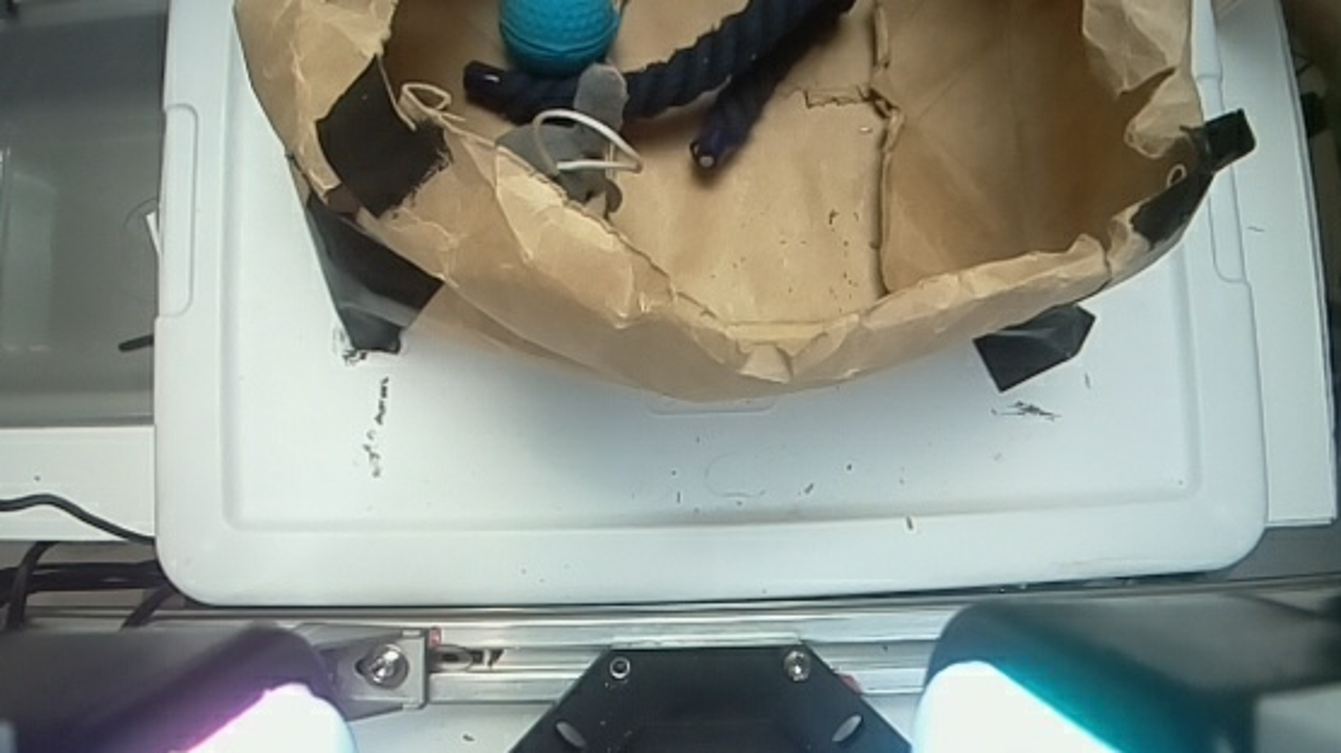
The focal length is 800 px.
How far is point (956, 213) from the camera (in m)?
0.293
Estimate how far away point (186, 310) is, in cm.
30.4
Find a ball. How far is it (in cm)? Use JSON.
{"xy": [555, 1], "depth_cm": 26.6}
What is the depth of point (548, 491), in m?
0.294
